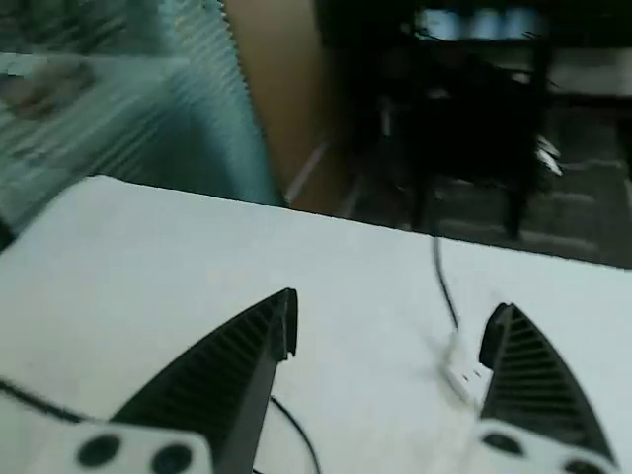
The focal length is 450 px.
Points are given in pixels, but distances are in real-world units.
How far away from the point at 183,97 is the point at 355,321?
770mm

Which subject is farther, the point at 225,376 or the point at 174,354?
the point at 174,354

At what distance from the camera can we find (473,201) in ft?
5.64

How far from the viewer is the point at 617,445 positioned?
0.36 meters

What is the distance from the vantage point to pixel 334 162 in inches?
67.42

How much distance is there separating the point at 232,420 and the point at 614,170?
1.99 m

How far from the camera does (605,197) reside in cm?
159.7

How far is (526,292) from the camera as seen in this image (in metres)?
0.48

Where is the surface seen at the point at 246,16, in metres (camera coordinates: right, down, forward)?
(-0.163, -0.542, 1.137)

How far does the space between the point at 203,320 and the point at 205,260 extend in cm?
10.6

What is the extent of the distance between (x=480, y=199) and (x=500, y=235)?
19.5cm

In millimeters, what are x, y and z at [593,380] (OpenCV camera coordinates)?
(252, 133, 400)

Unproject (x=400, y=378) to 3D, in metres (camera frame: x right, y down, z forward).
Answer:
(0.088, 0.146, 0.443)

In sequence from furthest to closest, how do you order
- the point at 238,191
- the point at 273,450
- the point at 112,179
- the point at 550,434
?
1. the point at 238,191
2. the point at 112,179
3. the point at 273,450
4. the point at 550,434

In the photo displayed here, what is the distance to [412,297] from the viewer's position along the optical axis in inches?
20.00

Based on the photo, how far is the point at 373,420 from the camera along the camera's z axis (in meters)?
0.42

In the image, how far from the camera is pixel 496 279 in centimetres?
49.8

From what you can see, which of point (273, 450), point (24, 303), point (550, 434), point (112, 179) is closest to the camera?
point (550, 434)

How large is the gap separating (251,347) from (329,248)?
488mm

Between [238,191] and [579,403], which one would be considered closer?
[579,403]

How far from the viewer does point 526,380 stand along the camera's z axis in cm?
8.9

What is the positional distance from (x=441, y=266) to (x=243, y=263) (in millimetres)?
259
